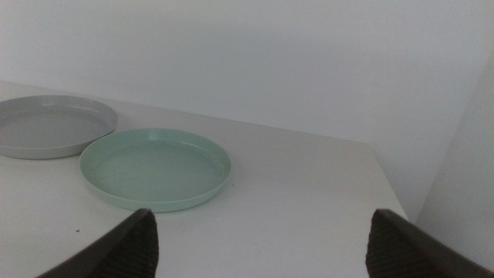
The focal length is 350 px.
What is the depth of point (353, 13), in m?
0.550
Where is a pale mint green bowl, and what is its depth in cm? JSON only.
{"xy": [158, 169], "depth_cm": 45.5}
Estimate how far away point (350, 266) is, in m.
0.344
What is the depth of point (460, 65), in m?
0.566
